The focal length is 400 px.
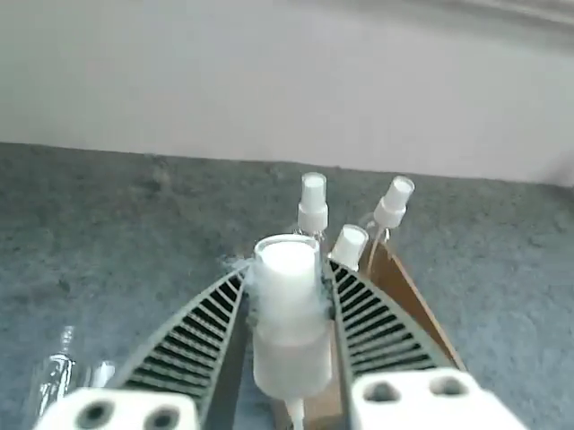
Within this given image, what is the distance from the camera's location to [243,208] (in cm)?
46.8

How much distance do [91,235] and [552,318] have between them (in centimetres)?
48.7

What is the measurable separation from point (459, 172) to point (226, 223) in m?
0.36

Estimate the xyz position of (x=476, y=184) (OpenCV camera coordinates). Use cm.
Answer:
(28.3, -4.5, 60.6)

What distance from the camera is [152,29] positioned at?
405 mm

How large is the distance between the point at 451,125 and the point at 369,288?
0.49 metres

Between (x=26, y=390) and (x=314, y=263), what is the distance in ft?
0.93

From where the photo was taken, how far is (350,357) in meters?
0.09

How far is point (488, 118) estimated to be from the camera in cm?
54.4

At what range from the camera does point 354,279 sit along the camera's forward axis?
0.12 metres

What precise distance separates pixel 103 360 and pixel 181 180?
8.99 inches

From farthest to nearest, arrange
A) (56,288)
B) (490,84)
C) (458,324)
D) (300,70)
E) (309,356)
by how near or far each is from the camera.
(490,84)
(300,70)
(458,324)
(56,288)
(309,356)

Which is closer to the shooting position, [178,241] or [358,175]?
[178,241]

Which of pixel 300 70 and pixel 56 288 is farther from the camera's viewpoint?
pixel 300 70

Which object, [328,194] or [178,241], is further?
[328,194]

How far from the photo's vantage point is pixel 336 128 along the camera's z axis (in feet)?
1.69

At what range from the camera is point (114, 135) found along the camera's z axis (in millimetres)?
472

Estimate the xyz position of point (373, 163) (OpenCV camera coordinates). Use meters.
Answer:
(0.121, -0.071, 0.563)

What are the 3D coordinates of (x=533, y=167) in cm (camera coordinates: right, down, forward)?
(37.5, -7.3, 61.9)

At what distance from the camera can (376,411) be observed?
70 mm

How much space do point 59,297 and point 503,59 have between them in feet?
1.77

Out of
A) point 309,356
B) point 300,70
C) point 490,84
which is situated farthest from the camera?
point 490,84

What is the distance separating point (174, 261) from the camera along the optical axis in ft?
1.29
